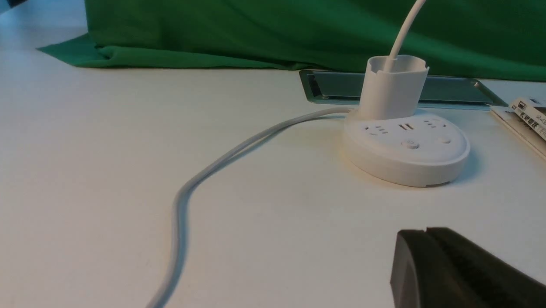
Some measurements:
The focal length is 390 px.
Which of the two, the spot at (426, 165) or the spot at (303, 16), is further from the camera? The spot at (303, 16)
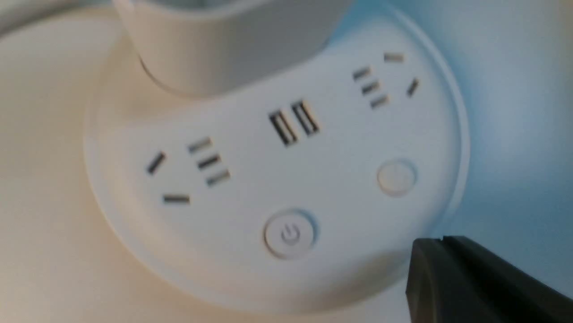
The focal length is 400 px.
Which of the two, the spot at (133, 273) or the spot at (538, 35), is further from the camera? The spot at (538, 35)
